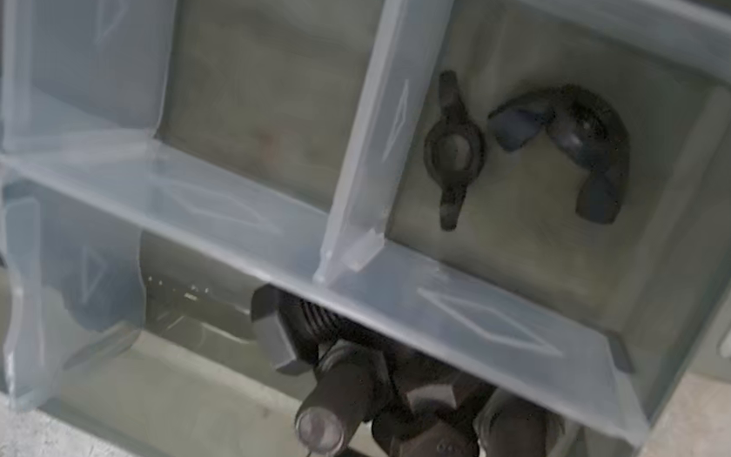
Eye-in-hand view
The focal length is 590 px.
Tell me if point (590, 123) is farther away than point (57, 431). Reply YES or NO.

NO

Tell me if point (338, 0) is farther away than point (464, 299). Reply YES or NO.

YES

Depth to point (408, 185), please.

Its depth is about 17.8 centimetres.

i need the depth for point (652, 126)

It's 15.8 centimetres away.

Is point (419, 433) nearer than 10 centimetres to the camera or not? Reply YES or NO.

NO

